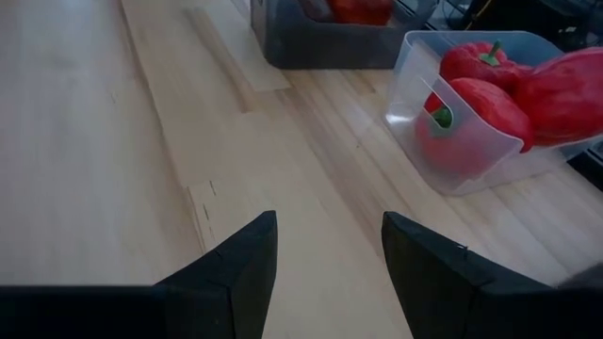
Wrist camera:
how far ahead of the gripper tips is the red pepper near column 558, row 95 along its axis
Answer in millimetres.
About 155 mm
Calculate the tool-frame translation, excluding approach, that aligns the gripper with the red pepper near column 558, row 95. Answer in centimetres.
19.3 cm right / 2.7 cm up
